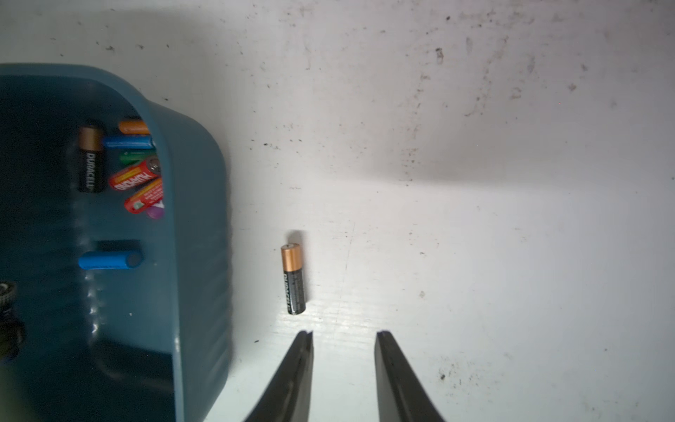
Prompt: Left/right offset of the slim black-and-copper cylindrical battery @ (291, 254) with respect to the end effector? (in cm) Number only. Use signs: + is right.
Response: -3.3

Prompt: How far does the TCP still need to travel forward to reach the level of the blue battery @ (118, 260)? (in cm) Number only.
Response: 8.7

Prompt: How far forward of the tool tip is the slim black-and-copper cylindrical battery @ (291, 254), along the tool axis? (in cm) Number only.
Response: 7.4

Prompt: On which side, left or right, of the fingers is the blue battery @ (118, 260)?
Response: left

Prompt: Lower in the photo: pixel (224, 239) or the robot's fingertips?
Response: the robot's fingertips

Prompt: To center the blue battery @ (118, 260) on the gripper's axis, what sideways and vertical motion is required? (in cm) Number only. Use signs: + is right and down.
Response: (-17.5, 2.8)

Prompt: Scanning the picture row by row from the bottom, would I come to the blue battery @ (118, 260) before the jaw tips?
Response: no

